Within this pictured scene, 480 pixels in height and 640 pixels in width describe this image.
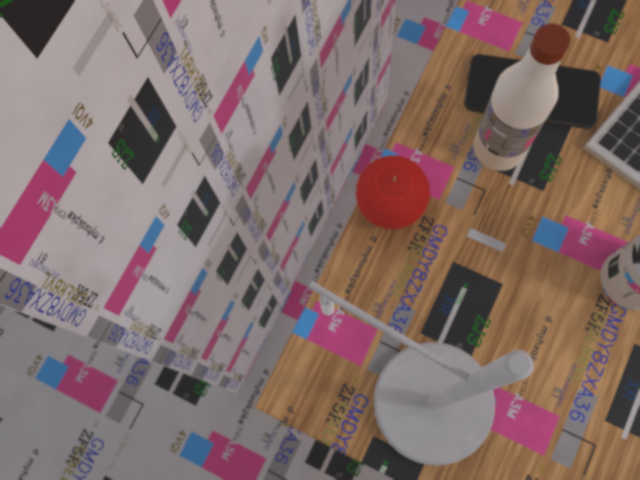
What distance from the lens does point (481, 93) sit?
834 millimetres

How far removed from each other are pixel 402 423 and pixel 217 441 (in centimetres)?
89.1

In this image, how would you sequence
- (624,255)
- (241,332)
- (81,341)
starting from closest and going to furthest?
(624,255), (241,332), (81,341)

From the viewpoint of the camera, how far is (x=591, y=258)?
0.783 metres

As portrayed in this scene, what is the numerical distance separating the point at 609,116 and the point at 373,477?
96.3 cm

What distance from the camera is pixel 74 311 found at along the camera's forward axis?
0.633 m

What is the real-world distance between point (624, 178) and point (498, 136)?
0.177 meters

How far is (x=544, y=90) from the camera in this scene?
65.5cm

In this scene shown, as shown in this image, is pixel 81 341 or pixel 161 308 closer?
pixel 161 308

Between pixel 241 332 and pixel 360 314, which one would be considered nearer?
pixel 360 314

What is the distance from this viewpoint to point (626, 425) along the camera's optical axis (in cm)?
73.4

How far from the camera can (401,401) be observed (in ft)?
2.422

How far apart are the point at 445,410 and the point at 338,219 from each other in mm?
950

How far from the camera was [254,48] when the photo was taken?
76.5 centimetres

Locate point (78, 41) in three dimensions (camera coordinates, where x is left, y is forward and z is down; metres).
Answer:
(0.159, 0.467, -0.131)

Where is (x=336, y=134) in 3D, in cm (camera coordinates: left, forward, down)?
(-3.1, 134.9, -20.1)

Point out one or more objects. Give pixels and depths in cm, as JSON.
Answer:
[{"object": "bottle", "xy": [521, 101], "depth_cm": 66.8}]

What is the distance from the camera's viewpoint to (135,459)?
1530mm
